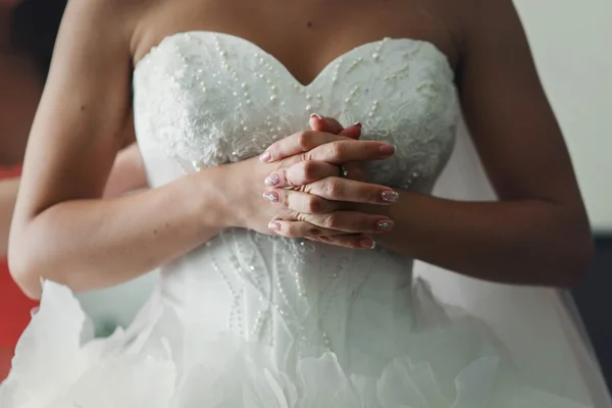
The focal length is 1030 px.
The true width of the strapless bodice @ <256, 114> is 11.0 in.
